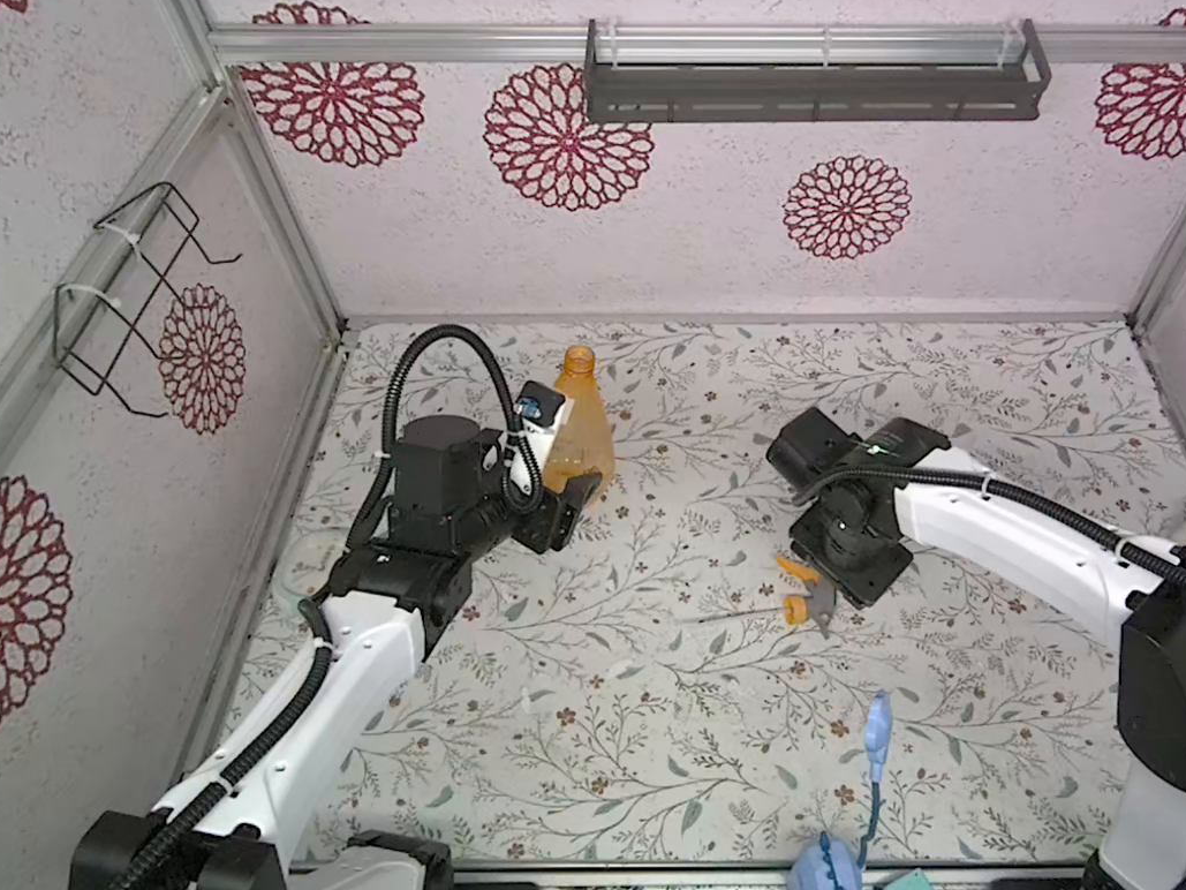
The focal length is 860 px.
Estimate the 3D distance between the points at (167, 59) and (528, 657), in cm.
74.2
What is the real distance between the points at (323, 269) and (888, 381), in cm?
80.2
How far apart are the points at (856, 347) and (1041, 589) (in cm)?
69.4
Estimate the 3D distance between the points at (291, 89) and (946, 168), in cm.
80.4
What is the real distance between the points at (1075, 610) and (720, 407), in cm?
66.0
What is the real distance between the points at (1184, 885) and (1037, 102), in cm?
72.4
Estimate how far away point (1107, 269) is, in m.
1.24
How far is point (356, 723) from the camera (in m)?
0.52
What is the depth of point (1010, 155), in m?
1.09
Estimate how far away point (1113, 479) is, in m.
1.07
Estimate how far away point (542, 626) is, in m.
0.94
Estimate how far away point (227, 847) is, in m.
0.42
